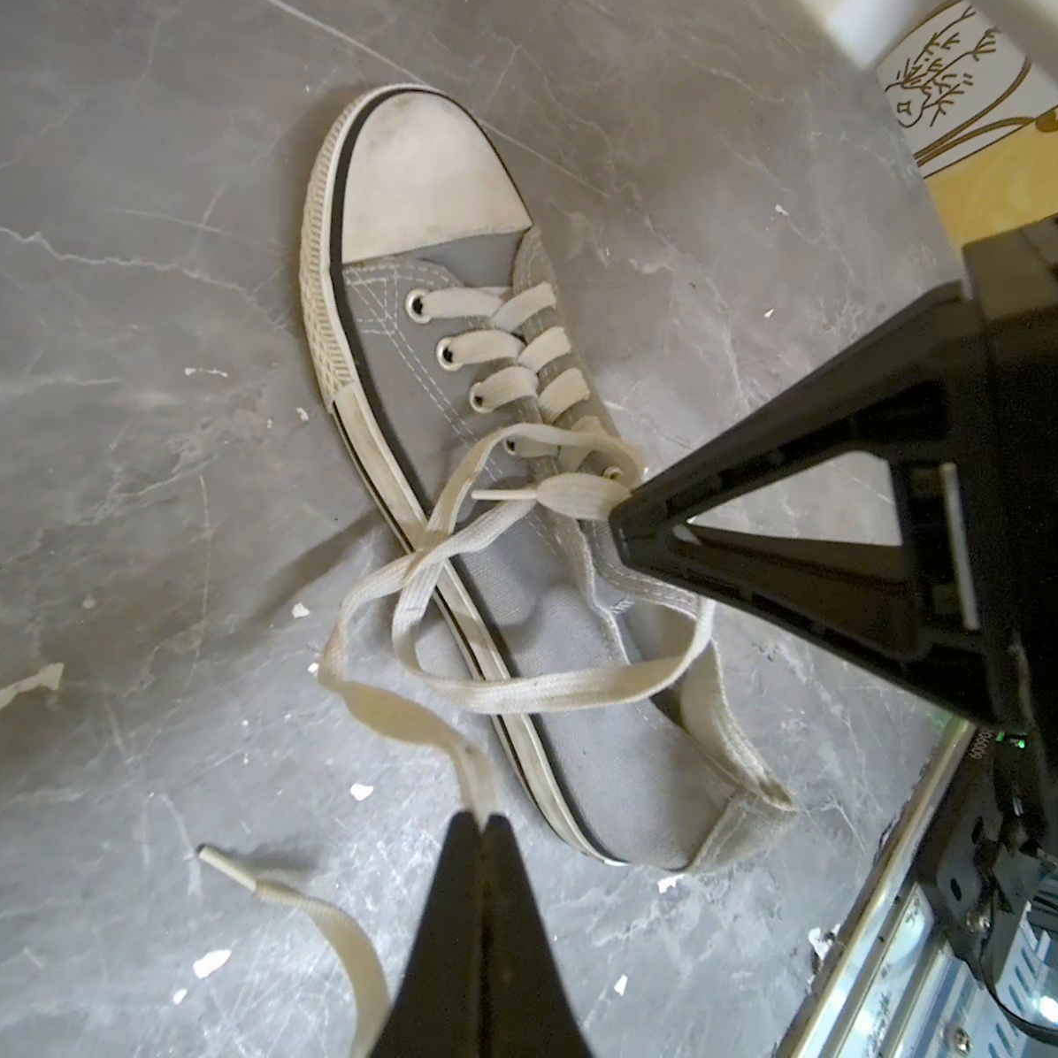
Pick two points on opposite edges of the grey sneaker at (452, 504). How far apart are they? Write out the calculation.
Physical size ≈ 21.9 cm
Opposite edges: (308, 194), (618, 861)
Size in pixels = sqrt((618 - 308)^2 + (861 - 194)^2) = 736 px
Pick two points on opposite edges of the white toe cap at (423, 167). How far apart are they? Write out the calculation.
Physical size ≈ 4.7 cm
Opposite edges: (409, 92), (437, 243)
Size in pixels = sqrt((437 - 409)^2 + (243 - 92)^2) = 154 px
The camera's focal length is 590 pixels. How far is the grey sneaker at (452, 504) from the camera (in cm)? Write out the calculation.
Distance = focal length * physical size / size in pixels = 590 * 21.9 / 736 = 17.6 cm
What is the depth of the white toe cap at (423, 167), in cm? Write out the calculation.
Distance = focal length * physical size / size in pixels = 590 * 4.7 / 154 = 18.0 cm
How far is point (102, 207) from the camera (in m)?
0.179
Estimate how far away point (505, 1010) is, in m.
0.060
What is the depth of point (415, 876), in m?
0.189
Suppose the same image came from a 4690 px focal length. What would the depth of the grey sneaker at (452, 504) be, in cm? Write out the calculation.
Distance = focal length * physical size / size in pixels = 4690 * 21.9 / 736 = 139.6 cm
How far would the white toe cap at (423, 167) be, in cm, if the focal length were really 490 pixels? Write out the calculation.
Distance = focal length * physical size / size in pixels = 490 * 4.7 / 154 = 15.0 cm
